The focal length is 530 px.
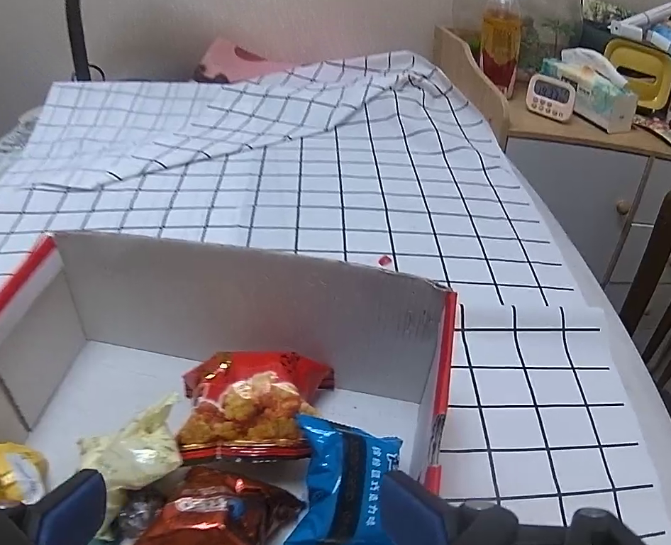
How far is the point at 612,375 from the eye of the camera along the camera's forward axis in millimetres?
411

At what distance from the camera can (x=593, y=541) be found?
0.08 meters

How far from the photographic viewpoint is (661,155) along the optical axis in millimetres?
782

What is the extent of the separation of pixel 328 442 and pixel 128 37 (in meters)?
0.92

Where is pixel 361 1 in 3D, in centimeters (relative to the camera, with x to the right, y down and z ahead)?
(6.7, -51.6, 91.4)

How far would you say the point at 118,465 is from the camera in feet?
0.83

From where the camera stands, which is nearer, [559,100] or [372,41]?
[559,100]

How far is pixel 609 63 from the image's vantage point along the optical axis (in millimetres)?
767

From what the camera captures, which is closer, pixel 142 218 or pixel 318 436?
pixel 318 436

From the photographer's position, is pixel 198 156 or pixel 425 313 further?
pixel 198 156

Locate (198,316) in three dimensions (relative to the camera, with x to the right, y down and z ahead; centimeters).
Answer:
(-9.7, 3.1, 36.8)

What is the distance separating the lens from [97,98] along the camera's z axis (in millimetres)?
762

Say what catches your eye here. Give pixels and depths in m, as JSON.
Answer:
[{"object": "blue packet", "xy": [344, 489], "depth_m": 0.259}]

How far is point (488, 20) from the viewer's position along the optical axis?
77.9cm

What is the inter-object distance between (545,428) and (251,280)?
0.24 m

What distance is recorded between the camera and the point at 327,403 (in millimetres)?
372

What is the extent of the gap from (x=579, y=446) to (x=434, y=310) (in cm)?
16.5

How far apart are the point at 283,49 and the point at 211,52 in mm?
141
